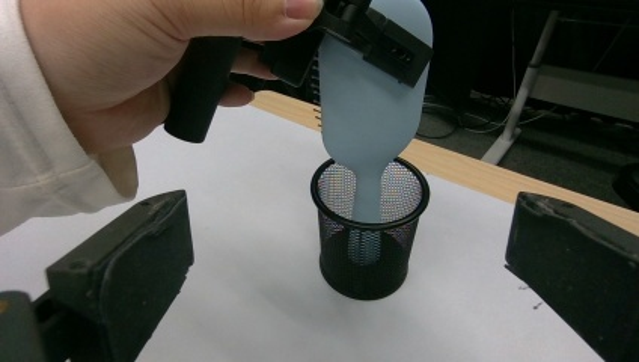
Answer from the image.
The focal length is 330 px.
Taking depth into account, the point at (58, 127) and the cup at pixel (369, 252) are 19.5 cm apart.
The segment joining the point at (547, 325) and the hairbrush at pixel (373, 113) has a length of 22.5 cm.
The cup at pixel (369, 252) appears at a camera distance of 24.1 cm.
The direct distance between the point at (451, 325) and the point at (377, 107) works out to 18.8 cm.
